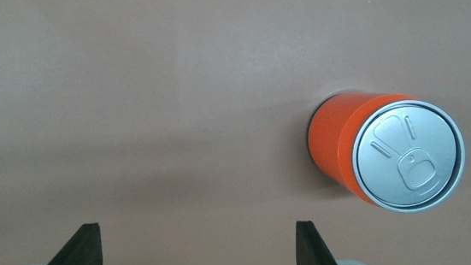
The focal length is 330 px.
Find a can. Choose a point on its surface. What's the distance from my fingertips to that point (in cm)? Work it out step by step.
Where the fingertips would meet: pixel (199, 226), depth: about 16.4 cm
Can: pixel (392, 147), depth: about 47.5 cm
Forward = object depth - fingertip depth = 47.5 - 16.4 = 31.1 cm
Right of the fingertips: about 25.9 cm
Down from the fingertips: about -0.1 cm
Straight-line distance = sqrt(forward^2 + right^2 + down^2) = sqrt(31.1^2 + 25.9^2 + (-0.1)^2) = 40.5 cm
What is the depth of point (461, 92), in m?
0.67
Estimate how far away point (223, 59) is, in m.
0.66
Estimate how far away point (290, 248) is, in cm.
69.1
